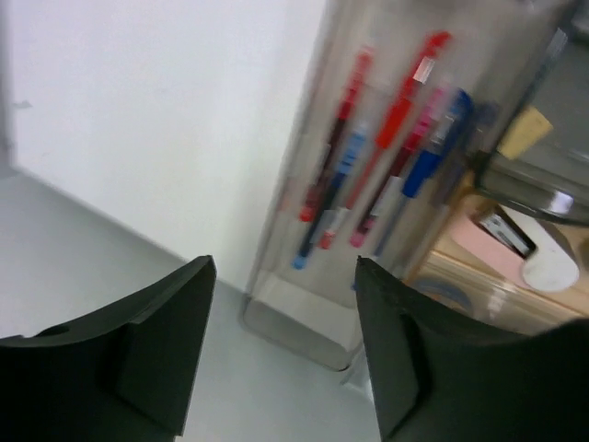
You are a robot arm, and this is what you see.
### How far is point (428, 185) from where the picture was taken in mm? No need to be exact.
The camera is 216 mm from point (428, 185).

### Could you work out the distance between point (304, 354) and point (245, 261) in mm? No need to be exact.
It's about 122 mm.

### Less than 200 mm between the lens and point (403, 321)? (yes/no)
Yes

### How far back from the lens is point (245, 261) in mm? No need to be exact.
Its depth is about 292 mm.

